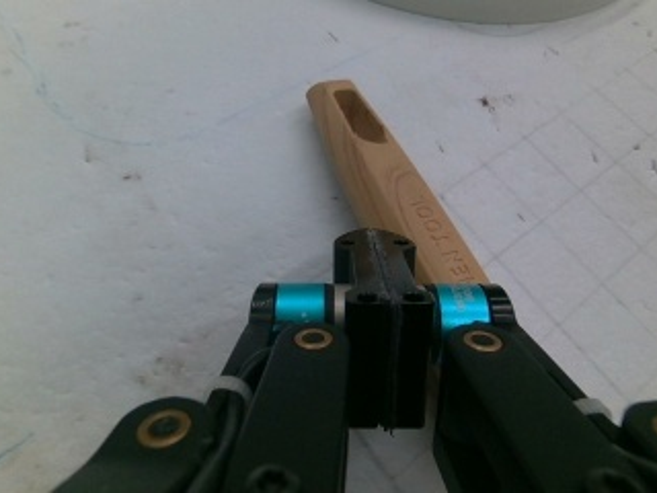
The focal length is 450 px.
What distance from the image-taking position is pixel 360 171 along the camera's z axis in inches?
4.47

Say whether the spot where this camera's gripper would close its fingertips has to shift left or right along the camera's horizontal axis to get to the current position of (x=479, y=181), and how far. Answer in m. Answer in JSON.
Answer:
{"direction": "right", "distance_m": 0.037}

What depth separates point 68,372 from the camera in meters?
0.10

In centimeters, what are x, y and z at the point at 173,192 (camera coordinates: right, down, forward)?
(-4.3, -1.5, 12.4)

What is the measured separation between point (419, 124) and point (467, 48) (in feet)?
0.14

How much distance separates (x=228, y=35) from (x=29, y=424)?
0.13 metres

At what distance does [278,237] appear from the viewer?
121 mm

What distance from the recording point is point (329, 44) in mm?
154

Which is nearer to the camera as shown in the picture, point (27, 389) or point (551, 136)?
point (27, 389)

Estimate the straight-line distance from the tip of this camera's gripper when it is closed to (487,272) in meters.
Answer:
0.04

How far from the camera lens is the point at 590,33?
17.1 cm

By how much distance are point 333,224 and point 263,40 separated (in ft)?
0.24

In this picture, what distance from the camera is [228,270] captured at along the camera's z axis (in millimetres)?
115

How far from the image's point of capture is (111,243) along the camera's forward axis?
11.5cm

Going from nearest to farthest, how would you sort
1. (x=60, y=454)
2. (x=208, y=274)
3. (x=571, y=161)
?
(x=60, y=454)
(x=208, y=274)
(x=571, y=161)

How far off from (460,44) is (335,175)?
0.248 feet

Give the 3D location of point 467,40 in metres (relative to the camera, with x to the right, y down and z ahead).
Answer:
(0.051, -0.075, 0.162)

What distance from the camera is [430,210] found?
0.354 feet

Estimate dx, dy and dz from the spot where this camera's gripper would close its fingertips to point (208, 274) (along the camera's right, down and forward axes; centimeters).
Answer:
(-4.0, 0.0, 0.1)

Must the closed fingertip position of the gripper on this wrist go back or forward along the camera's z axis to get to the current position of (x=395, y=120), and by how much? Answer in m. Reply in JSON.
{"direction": "forward", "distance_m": 0.029}

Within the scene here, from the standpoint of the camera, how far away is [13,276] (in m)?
0.11

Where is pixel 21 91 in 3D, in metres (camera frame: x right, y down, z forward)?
(-0.093, -0.047, 0.133)

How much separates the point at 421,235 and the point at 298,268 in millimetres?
34

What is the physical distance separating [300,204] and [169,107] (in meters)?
0.05

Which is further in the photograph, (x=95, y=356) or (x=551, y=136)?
(x=551, y=136)

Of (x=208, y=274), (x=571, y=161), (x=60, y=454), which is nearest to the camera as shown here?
(x=60, y=454)
